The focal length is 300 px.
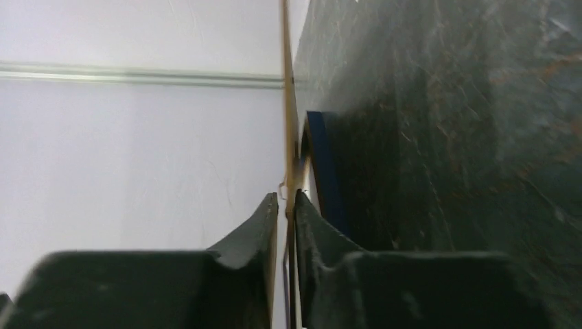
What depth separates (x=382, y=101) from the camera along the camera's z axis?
19.9 centimetres

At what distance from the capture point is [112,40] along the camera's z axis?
0.619 m

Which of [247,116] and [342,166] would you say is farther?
[247,116]

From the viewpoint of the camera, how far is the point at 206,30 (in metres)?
0.588

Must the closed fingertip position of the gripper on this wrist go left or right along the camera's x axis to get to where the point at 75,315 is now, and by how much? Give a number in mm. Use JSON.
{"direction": "left", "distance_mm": 20}

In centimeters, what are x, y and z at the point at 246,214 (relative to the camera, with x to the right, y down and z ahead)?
(-10.5, 12.1, 73.2)

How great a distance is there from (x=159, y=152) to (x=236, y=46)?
1.044 feet

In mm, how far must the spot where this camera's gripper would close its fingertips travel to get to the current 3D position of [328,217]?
136

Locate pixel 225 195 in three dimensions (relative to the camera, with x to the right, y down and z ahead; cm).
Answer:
(-15.8, 7.4, 73.4)

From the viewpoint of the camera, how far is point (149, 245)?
694 mm

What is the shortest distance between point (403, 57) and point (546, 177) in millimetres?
109

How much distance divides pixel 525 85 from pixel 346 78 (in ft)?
0.631

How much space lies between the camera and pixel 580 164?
77mm

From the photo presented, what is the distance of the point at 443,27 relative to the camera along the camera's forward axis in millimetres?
135

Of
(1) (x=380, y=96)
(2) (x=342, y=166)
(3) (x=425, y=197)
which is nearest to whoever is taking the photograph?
(3) (x=425, y=197)

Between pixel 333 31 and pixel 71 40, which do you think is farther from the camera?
pixel 71 40

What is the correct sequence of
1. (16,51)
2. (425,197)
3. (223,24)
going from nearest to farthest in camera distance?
(425,197), (223,24), (16,51)

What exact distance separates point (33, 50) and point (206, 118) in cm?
39.7

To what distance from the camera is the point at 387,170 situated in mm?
190

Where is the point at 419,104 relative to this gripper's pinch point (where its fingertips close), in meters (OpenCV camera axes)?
(0.069, -0.048, 0.004)

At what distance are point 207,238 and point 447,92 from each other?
672 mm

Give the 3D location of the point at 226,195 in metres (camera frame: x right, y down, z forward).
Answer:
(-0.157, 0.073, 0.734)

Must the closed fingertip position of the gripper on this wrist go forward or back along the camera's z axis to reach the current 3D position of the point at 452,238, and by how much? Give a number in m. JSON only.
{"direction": "back", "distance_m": 0.023}

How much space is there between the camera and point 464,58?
4.76 inches

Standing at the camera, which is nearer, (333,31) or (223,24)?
(333,31)

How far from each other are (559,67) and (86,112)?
87.1 centimetres

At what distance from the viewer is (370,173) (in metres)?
0.219
